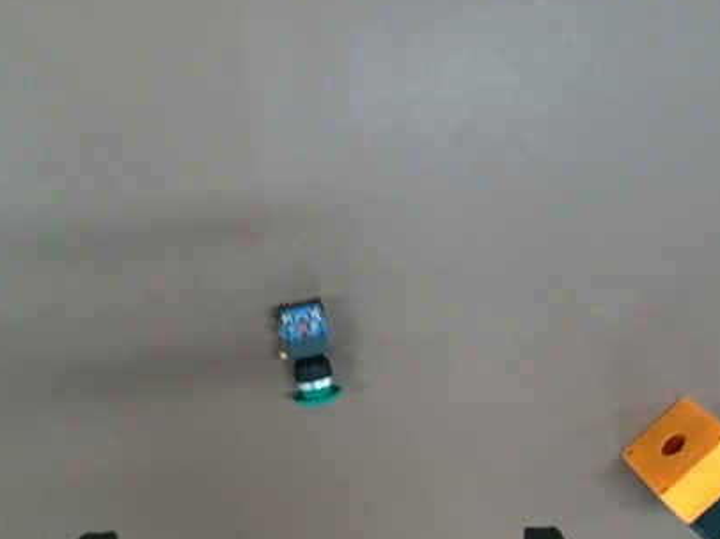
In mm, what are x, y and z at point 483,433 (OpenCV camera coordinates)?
(101, 134, 556)

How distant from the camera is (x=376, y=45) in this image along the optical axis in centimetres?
49.6

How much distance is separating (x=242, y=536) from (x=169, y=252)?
9.67 inches

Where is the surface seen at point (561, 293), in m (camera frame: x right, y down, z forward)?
(0.157, 0.019, 0.534)

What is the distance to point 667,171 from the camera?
518 millimetres

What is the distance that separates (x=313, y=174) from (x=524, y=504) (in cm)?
32.4

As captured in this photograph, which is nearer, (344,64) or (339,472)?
(344,64)

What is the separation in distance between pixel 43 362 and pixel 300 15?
32.9cm

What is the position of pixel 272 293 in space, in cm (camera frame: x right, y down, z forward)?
(-6.7, 1.9, 53.0)

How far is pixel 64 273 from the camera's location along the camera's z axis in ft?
1.72

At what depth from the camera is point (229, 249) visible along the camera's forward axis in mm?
523

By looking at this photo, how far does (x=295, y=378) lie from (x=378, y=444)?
88 millimetres

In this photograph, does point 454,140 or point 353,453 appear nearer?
point 454,140

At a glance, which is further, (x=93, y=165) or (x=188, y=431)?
(x=188, y=431)

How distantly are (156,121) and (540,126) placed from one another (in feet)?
0.92

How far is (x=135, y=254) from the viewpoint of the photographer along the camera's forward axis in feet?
1.71

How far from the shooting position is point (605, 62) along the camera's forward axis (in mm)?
501

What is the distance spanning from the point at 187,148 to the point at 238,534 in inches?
12.53

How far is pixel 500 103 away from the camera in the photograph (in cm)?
50.5

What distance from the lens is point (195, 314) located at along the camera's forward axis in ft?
1.75

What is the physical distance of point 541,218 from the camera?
1.714 ft
